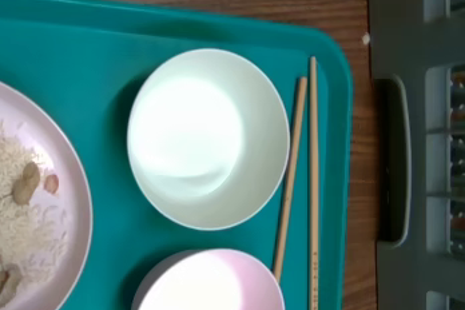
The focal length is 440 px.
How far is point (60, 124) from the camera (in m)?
0.299
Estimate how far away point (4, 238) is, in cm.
28.4
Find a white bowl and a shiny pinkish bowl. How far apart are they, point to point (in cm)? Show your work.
White bowl: at (209, 139), depth ≈ 33.6 cm
Shiny pinkish bowl: at (209, 303), depth ≈ 35.3 cm
Gap in the image plane ≈ 13.1 cm
Depth gap = 35.3 − 33.6 = 1.7 cm
Total distance = √(gap in the image plane² + depth gap²) = √(13.1² + 1.7²) = 13.2 cm
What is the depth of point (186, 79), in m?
0.317
